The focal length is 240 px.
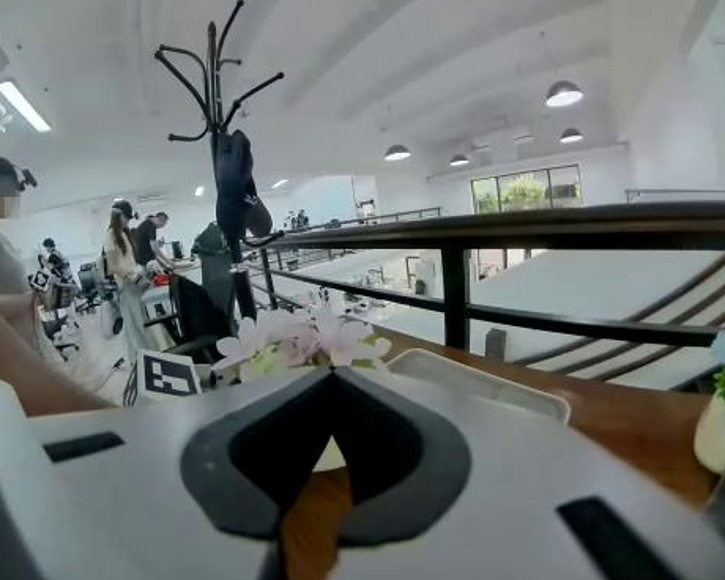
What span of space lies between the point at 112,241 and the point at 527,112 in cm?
690.0

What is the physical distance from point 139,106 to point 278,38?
2.369 m

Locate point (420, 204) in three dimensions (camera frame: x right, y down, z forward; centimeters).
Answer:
(149.3, -213.1, 574.4)

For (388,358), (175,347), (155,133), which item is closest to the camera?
(388,358)

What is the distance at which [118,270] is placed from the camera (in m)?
1.555

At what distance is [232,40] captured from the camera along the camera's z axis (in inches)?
66.20

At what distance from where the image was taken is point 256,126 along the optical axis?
3.576 metres

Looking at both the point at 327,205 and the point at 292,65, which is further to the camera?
the point at 327,205

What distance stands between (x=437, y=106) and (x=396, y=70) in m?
1.451

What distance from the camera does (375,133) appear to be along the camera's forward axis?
4.737m

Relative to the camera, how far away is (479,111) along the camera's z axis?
401.9 centimetres

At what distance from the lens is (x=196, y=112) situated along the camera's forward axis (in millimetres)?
2679

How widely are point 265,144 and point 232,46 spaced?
6.955 feet

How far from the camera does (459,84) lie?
3.314 meters

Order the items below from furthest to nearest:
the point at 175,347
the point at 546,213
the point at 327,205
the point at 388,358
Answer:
the point at 327,205, the point at 175,347, the point at 388,358, the point at 546,213

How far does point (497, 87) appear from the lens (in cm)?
323.8

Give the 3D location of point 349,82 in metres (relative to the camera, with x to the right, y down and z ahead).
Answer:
(-0.132, -3.553, 3.195)

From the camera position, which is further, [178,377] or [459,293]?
[459,293]

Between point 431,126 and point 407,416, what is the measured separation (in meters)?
6.168

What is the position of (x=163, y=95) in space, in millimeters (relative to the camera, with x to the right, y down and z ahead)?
(-2827, -2737, 1996)

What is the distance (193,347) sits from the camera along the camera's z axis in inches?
36.11

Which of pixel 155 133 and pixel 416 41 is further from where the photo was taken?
pixel 155 133

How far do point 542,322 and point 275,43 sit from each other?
12.760 ft
